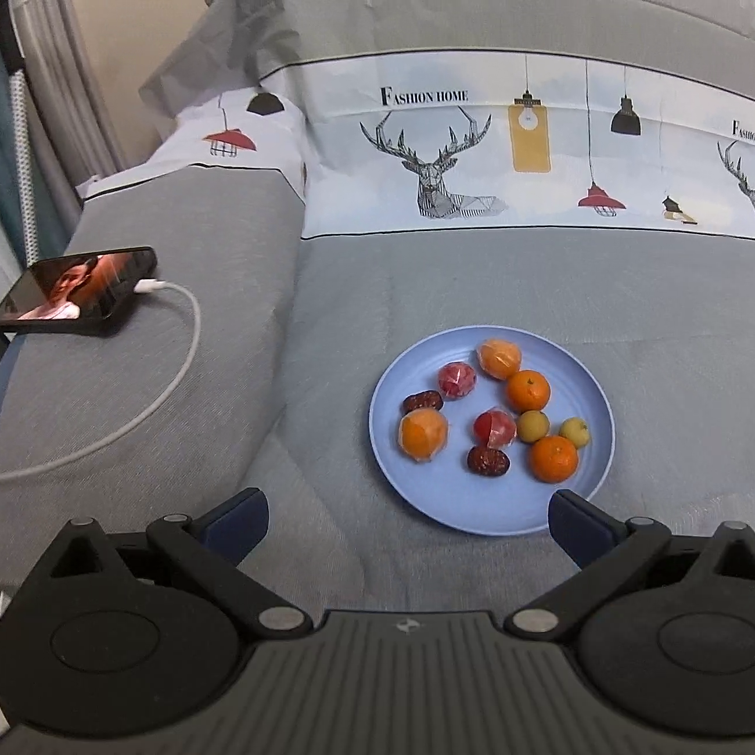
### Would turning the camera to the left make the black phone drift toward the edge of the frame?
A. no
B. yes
A

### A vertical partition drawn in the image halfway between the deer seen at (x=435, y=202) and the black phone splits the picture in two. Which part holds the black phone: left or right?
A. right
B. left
B

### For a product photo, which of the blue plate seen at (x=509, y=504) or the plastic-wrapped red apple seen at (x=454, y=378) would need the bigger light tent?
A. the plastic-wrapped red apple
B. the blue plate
B

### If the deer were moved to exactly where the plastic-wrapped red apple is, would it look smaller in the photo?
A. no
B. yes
A

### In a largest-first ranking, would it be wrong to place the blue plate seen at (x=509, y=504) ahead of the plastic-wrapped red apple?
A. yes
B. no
B

